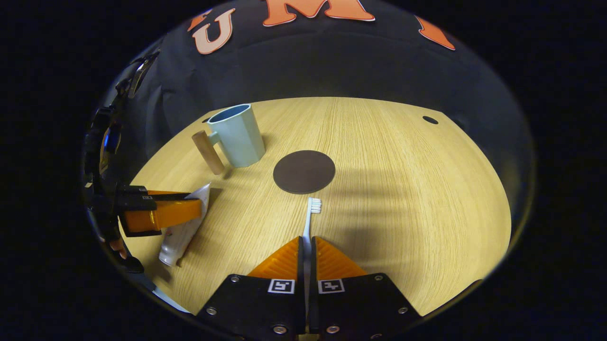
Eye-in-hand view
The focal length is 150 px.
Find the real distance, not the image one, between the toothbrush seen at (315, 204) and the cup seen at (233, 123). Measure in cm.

15.1 cm

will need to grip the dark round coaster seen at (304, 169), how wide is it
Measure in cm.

8.6 cm

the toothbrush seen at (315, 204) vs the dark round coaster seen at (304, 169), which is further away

the dark round coaster

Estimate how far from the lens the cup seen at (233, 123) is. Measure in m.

0.168 m

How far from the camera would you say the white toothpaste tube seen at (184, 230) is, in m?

0.130 m

